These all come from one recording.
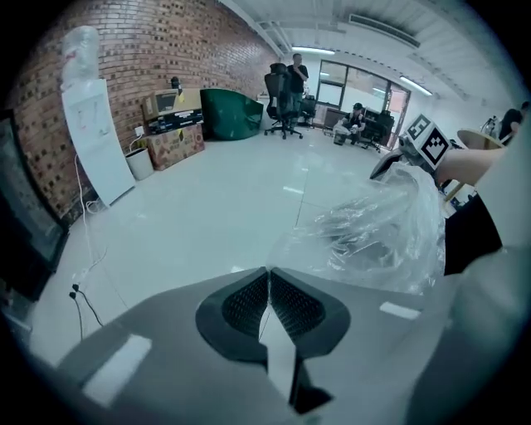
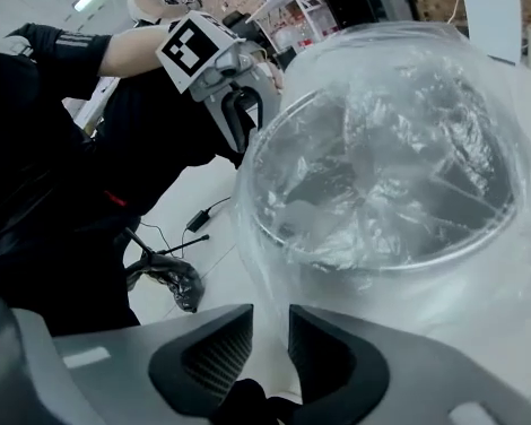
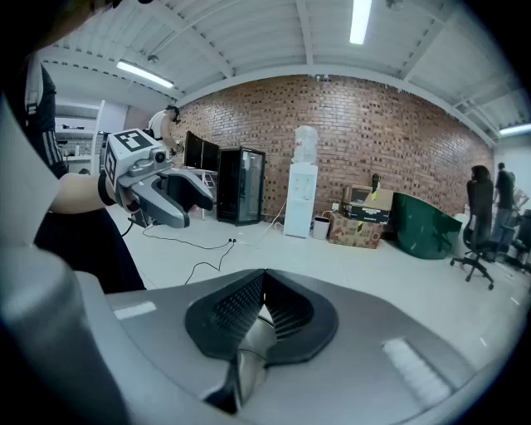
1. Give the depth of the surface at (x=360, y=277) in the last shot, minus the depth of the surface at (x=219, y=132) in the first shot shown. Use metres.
-0.79 metres
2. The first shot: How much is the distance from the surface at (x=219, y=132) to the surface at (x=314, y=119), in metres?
3.68 metres
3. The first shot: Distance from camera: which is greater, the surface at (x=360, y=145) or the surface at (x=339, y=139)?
the surface at (x=360, y=145)
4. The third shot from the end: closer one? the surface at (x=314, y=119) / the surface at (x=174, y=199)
the surface at (x=174, y=199)
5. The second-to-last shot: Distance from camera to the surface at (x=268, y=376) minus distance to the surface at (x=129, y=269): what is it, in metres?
-0.14 metres
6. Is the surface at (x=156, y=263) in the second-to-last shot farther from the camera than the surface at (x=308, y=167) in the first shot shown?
no
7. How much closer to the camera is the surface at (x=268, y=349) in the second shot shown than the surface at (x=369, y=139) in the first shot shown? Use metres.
2.27 metres
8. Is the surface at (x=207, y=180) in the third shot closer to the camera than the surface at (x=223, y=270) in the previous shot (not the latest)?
no
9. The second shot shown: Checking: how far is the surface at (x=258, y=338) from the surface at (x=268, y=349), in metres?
0.04 metres
